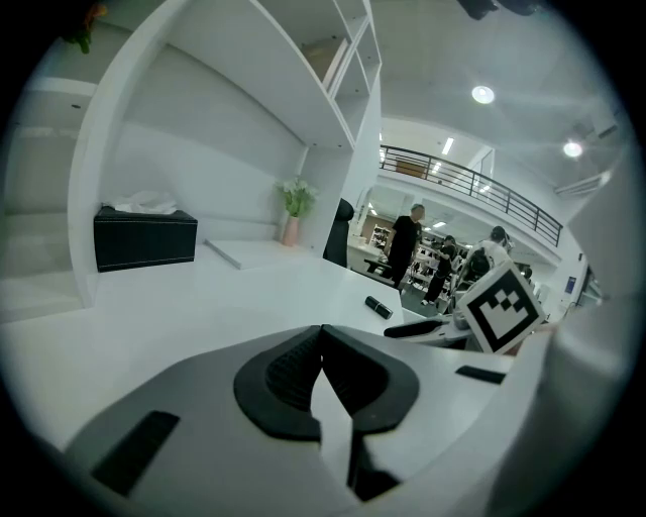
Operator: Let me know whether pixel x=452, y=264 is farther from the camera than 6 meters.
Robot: no
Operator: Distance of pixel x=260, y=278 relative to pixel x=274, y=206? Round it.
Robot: 0.42 meters
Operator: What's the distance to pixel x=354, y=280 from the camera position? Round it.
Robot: 0.54 meters
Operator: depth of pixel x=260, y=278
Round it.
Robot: 0.34 meters
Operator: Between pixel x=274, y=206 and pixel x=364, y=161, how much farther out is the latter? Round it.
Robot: 0.86 meters
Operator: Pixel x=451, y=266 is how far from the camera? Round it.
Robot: 3.08 meters
